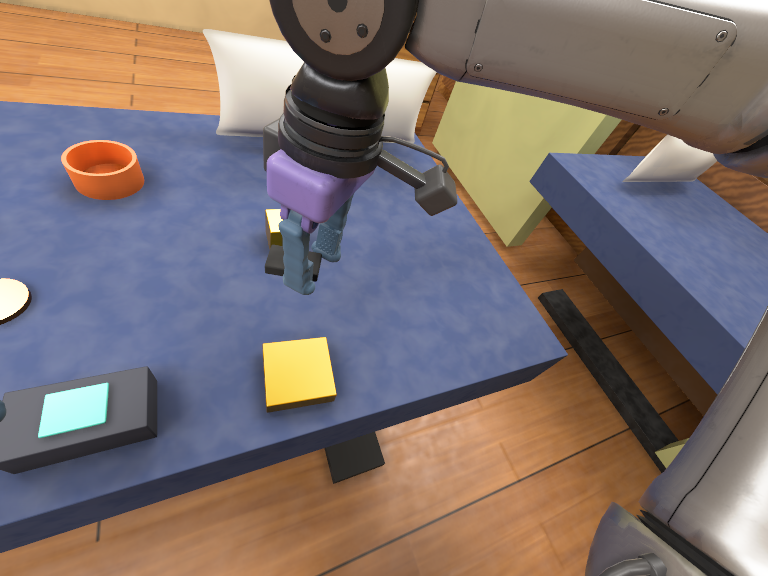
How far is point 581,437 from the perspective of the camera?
146.8 cm

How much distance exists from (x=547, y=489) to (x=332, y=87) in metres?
1.555

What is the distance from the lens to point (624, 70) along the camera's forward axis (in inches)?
6.33

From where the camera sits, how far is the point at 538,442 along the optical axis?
1404mm

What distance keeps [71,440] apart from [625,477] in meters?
1.795

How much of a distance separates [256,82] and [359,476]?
3.871 ft

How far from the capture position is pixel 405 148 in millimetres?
1059

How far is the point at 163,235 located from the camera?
0.638m

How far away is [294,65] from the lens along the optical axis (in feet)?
2.439

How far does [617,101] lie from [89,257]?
73.2cm

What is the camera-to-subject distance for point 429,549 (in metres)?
1.087

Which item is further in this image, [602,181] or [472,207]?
[472,207]

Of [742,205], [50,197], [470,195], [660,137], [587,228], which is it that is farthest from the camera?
[470,195]

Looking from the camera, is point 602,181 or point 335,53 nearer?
point 335,53

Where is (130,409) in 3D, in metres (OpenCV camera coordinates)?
(-0.306, 0.147, 0.413)

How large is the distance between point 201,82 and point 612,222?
8.903ft

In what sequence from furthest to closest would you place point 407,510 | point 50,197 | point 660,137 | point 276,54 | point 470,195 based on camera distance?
point 470,195 → point 660,137 → point 407,510 → point 276,54 → point 50,197

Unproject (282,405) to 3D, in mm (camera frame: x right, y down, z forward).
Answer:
(-144, 167, 486)

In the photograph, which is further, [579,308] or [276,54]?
[579,308]

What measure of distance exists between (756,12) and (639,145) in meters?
2.179

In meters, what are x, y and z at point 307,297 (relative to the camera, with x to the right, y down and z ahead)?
(-0.142, 0.018, 0.635)

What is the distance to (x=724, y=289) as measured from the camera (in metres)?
1.068

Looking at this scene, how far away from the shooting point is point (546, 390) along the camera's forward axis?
61.82 inches
